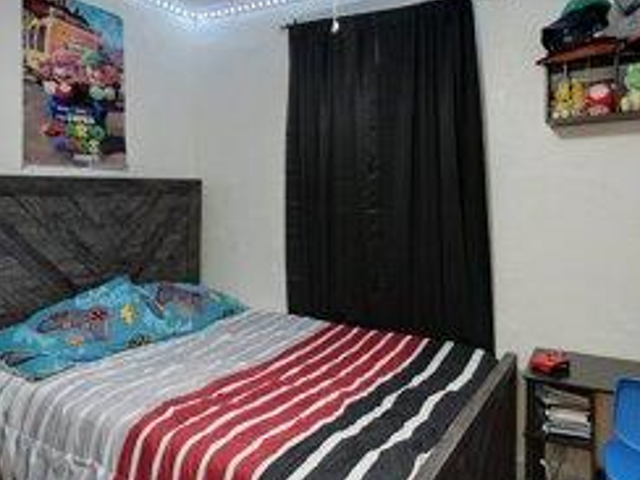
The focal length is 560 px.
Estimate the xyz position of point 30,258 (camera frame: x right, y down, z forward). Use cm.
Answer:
(-138, 7, 271)

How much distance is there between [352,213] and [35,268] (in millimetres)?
1605

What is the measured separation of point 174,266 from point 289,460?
2.02 meters

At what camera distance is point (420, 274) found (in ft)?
9.40

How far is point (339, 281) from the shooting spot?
3125 mm

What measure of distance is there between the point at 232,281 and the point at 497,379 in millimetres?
1863

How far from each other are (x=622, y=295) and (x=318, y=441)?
5.03ft

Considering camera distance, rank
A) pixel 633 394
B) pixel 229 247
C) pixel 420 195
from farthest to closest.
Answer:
pixel 229 247 → pixel 420 195 → pixel 633 394

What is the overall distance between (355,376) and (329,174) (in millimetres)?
1186

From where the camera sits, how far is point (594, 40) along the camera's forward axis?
7.63ft

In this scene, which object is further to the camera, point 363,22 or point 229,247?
point 229,247

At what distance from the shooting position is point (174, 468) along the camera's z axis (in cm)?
177

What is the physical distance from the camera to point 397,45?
9.38 feet

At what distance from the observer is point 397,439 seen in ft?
6.01

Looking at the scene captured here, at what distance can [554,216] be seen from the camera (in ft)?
8.51

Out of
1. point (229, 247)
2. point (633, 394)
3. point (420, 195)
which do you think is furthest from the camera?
point (229, 247)

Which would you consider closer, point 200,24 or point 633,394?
point 633,394

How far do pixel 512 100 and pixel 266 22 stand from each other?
1594 millimetres

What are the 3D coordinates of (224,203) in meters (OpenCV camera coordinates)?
(-0.61, -0.26, 3.61)

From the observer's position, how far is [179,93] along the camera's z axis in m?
3.55

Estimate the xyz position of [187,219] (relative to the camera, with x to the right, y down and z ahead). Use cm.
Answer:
(-83, -15, 354)

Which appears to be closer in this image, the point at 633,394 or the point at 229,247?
the point at 633,394

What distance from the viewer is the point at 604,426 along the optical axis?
236cm
